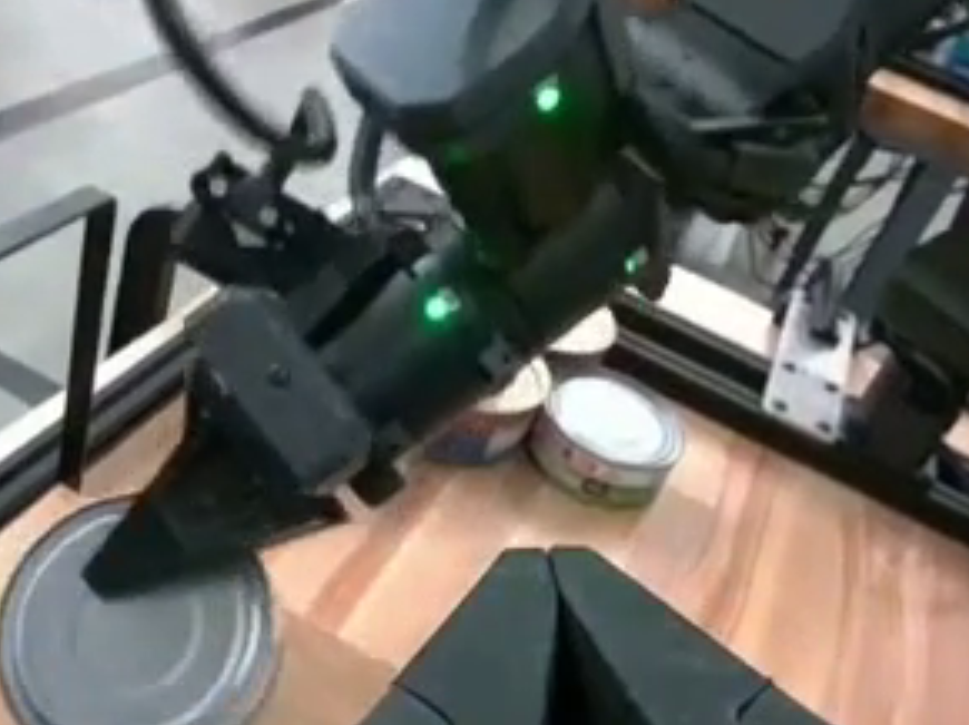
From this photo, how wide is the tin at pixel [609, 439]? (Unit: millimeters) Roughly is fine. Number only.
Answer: 77
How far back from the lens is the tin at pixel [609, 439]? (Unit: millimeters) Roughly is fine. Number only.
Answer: 594
